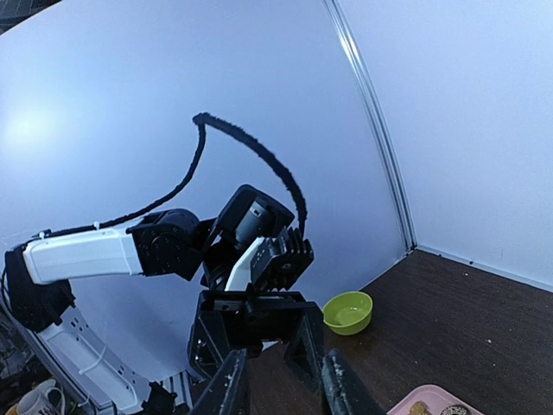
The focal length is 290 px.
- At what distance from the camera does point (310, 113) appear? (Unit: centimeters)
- Somewhere near 66.9cm.
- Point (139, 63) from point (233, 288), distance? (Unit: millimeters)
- Roughly 518mm in a straight line.
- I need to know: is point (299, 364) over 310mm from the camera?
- no
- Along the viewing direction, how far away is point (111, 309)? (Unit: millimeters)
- It's 554mm away.
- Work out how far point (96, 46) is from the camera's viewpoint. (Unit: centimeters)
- Point (96, 46) sits about 47.0cm away.
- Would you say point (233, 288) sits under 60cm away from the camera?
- yes
